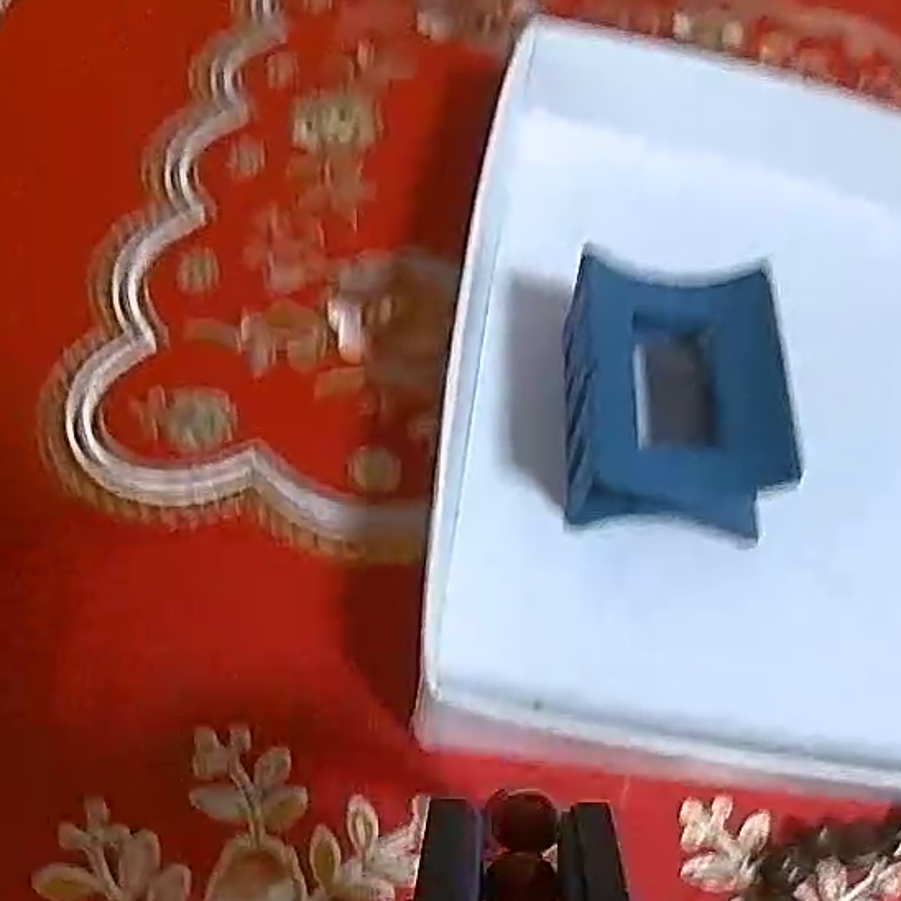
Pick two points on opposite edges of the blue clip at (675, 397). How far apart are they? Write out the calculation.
Real size ≈ 5.1 cm
Edges: (565, 387), (791, 408)
Size in pixels = √((791 - 565)² + (408 - 387)²) = 227 px
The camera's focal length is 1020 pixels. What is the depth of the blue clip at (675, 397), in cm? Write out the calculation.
Distance = focal length · real size / size in pixels = 1020 · 5.1 / 227 = 22.9 cm
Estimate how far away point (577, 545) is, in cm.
23.0
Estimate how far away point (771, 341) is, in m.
0.224
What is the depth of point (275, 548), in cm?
22.0
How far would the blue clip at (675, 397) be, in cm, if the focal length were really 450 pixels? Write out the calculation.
Distance = focal length · real size / size in pixels = 450 · 5.1 / 227 = 10.1 cm
